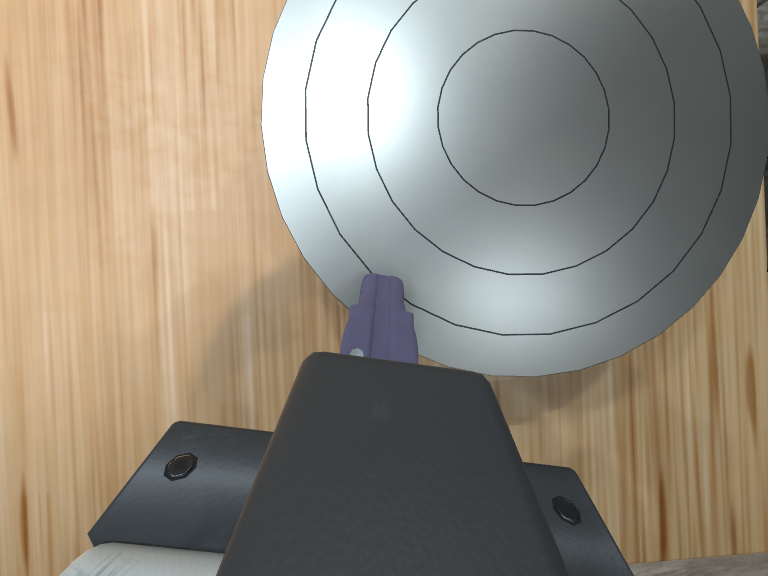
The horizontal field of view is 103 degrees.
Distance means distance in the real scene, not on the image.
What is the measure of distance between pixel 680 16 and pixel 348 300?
256 mm

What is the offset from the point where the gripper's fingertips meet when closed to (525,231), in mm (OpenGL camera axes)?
(83, 33, -7)

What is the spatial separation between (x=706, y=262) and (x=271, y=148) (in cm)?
26.1

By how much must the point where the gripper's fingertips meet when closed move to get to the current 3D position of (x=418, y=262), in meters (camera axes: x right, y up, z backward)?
(0.021, 0.015, -0.004)

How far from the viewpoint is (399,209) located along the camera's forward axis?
0.566 ft

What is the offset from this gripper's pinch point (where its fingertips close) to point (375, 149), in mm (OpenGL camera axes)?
(-4, 78, -3)

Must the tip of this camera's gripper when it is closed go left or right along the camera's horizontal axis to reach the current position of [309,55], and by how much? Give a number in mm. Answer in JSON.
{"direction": "left", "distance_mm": 40}

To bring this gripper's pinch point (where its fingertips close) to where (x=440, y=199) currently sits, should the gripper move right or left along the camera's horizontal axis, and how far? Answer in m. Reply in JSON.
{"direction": "right", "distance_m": 0.033}

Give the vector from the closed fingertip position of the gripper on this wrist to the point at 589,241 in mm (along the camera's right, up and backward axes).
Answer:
(121, 27, -9)

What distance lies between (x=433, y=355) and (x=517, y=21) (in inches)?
7.79

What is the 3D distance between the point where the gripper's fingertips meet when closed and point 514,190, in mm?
95

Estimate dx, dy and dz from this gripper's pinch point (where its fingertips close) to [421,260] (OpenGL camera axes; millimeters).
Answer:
(23, 16, -5)

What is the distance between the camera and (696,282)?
180mm

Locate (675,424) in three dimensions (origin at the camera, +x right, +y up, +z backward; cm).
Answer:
(28.8, -13.5, -30.1)

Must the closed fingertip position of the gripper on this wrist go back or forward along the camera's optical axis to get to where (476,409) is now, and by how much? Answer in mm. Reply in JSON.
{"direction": "back", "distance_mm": 126}

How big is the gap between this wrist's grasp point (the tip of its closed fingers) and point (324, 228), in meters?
0.047

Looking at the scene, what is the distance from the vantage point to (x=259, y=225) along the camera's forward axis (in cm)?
28.4

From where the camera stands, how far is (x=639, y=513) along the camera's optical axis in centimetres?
29.9

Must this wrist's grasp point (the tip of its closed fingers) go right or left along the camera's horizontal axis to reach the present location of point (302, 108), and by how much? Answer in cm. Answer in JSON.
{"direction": "left", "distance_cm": 4.4}

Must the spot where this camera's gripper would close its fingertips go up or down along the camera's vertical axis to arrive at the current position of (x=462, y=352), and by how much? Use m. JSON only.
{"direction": "down", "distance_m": 0.037}
